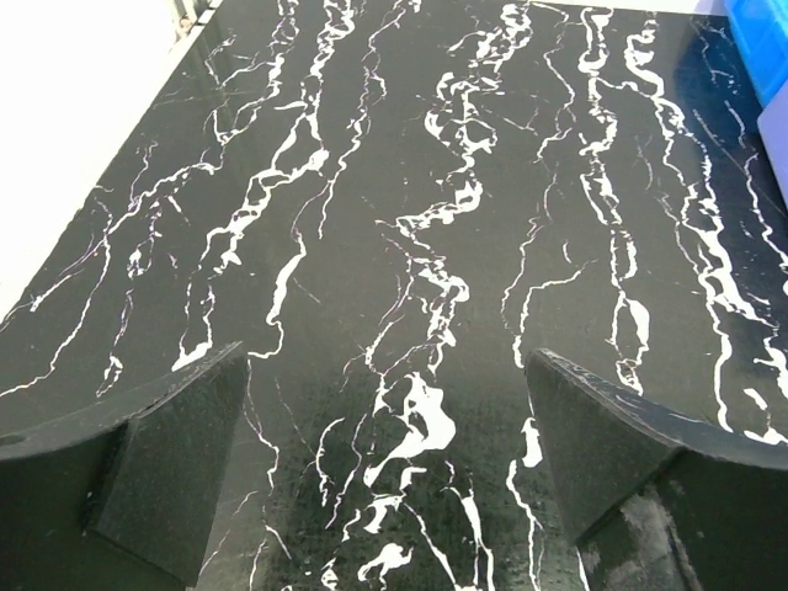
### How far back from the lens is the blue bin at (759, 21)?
Approximately 35.2 centimeters

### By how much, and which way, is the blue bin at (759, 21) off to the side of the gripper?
Right by 26.8 centimeters

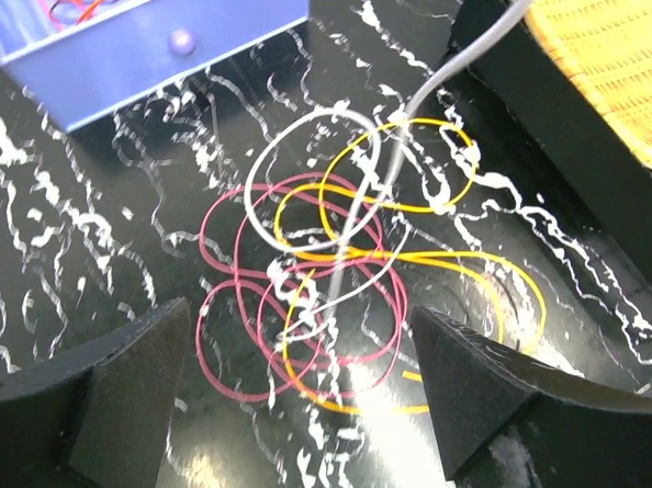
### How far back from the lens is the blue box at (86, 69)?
Approximately 30.0 centimeters

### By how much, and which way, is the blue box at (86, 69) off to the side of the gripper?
Left by 15.7 centimeters

